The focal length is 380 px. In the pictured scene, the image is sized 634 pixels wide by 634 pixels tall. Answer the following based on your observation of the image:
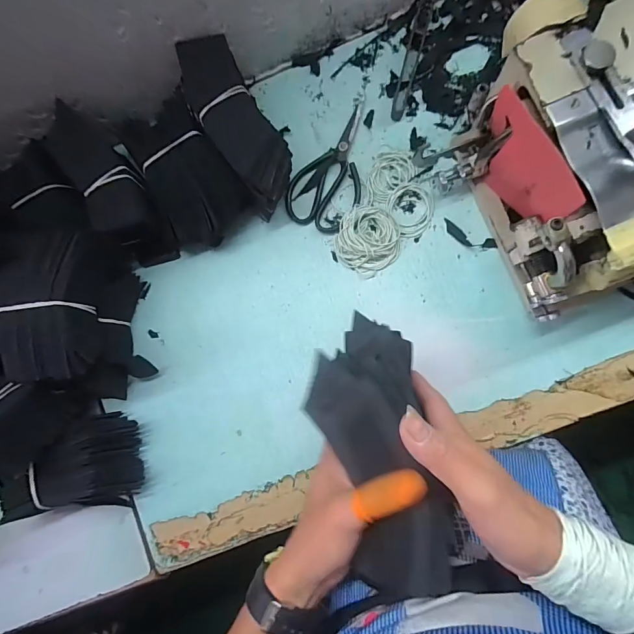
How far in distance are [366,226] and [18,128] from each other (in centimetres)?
41.8

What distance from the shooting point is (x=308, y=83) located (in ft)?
1.624

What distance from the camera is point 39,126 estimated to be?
451 mm

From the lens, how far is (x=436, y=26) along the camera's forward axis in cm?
48.3

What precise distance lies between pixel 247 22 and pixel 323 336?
0.359m

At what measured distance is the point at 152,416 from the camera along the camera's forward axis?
0.478 meters

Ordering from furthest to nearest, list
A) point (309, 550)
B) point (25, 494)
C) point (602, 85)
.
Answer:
1. point (25, 494)
2. point (602, 85)
3. point (309, 550)

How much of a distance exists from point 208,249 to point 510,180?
0.360 m

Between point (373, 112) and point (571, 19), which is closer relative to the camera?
point (571, 19)

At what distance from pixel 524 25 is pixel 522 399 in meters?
0.375

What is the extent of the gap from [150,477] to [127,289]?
234 millimetres

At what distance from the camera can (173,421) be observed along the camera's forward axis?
47.6cm

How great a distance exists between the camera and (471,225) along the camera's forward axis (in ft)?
1.513

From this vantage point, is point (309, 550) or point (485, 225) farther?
point (485, 225)

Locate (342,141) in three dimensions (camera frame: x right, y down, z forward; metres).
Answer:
(0.031, -0.219, 0.477)

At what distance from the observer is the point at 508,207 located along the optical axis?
44.7cm

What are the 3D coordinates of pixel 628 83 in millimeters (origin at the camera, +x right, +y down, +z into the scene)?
(256, -192, 315)

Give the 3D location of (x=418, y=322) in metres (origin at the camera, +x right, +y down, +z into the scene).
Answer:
(0.122, 0.007, 0.459)

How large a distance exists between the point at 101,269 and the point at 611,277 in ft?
1.676

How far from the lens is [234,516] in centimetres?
46.1

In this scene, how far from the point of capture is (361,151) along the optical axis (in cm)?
48.0

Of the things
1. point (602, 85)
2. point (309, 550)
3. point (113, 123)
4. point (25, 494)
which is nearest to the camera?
point (309, 550)

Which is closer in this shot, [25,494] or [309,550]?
[309,550]
